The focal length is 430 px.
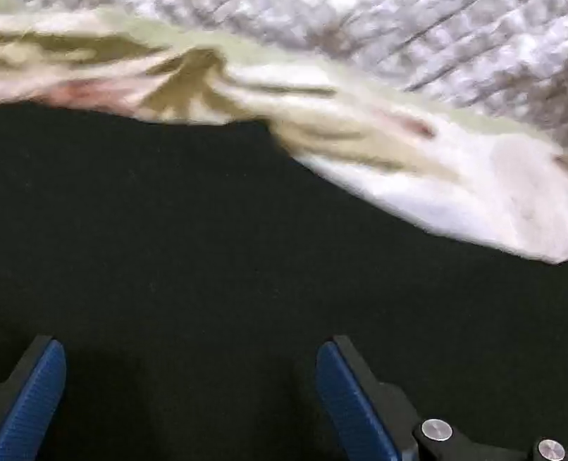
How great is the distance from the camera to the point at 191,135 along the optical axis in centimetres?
23.2

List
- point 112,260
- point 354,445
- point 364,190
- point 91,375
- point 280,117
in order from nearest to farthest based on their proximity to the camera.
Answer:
point 354,445, point 91,375, point 112,260, point 364,190, point 280,117

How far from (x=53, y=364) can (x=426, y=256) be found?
0.16m

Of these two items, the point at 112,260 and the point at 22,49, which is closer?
the point at 112,260

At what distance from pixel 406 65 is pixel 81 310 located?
0.44 m

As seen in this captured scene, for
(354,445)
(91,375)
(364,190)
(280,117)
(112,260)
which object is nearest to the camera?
(354,445)

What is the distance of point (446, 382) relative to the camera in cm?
14.3

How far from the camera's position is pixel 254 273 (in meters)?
0.17

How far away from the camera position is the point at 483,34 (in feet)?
1.38

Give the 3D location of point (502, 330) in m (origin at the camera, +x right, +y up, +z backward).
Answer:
(0.094, -0.040, -0.163)

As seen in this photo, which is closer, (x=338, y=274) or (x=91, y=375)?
(x=91, y=375)

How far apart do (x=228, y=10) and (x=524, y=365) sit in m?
0.46

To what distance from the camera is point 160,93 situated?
319 mm

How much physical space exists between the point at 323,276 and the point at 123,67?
0.903 ft

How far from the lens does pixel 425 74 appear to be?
0.46 metres

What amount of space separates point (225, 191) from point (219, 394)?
103mm

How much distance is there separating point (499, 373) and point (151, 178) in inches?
6.93

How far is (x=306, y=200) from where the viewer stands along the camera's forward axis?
21.1cm

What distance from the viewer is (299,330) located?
15.2cm

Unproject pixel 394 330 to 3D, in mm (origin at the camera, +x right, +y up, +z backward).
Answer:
(43, -37, -160)

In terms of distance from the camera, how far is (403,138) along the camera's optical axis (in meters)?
0.31

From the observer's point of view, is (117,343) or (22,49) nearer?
(117,343)

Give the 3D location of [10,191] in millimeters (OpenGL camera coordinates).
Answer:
(-127, 19, -174)
